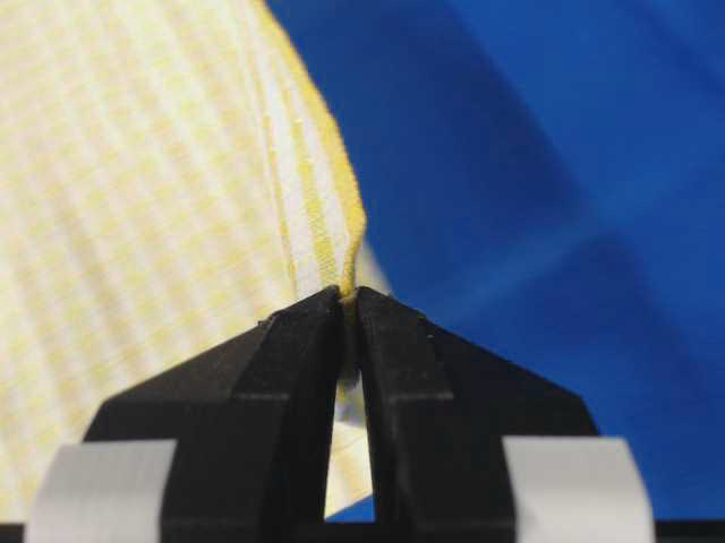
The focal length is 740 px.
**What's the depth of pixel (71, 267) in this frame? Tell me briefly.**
Seen from the camera, pixel (71, 267) lies at a depth of 296 mm.

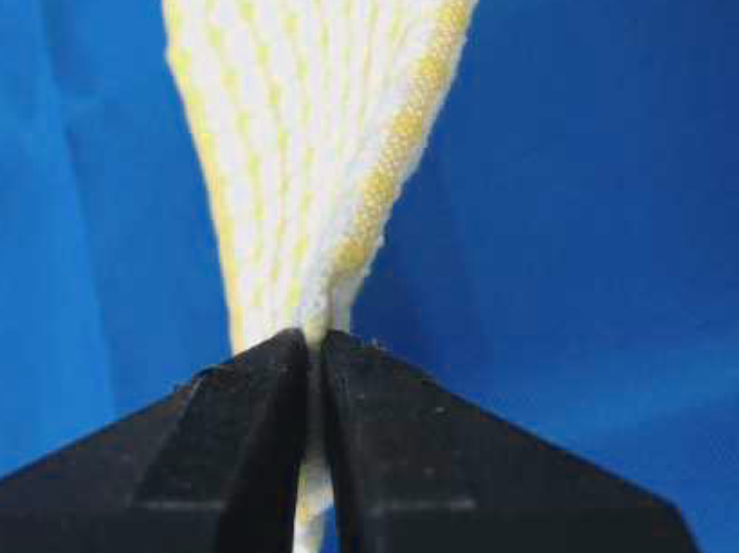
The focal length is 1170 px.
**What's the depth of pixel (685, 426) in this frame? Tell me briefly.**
Seen from the camera, pixel (685, 426) lies at a depth of 288 mm.

